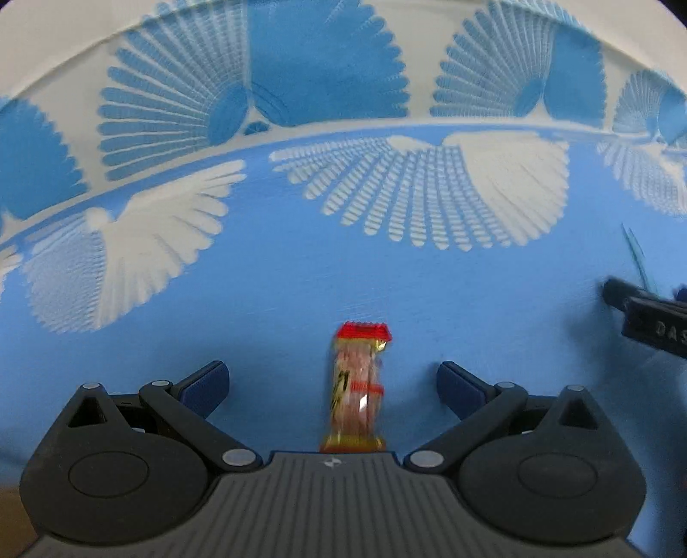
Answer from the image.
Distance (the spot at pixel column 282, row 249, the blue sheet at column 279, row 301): 37 millimeters.
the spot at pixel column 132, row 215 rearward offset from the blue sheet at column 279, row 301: 55 millimeters.
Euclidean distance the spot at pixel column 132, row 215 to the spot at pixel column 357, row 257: 195 millimeters.
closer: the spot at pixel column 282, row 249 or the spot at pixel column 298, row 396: The spot at pixel column 298, row 396.
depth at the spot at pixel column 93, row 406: 73 millimeters.
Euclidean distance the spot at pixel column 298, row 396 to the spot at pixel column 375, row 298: 64 millimeters.
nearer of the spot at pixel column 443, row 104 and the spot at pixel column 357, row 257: The spot at pixel column 357, row 257.
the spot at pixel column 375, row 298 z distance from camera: 167 millimeters.
